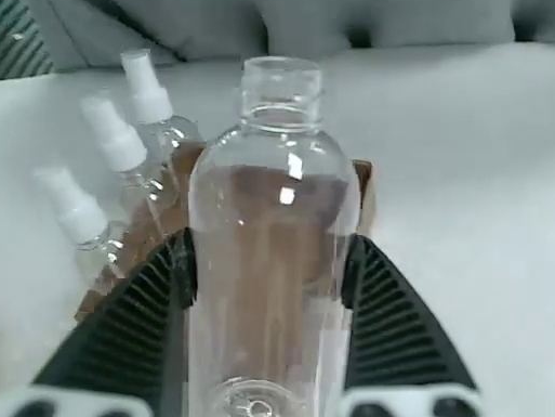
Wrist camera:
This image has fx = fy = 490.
Q1. Estimate the camera's range to the surface at <10, 199>.
A1. 468 mm

Q2. Camera-to-surface at <332, 124> range?
A2. 461 mm

Q3. What distance separates the surface at <520, 109> from the camera?
A3. 429 mm

Q4. Give me the depth of the surface at <459, 374>.
A4. 86 mm

Q5. What's the depth of the surface at <208, 20> in this frame?
A5. 482 mm

Q6. Is it the surface at <364, 380> or the surface at <432, 286> that's closer to the camera?
A6. the surface at <364, 380>

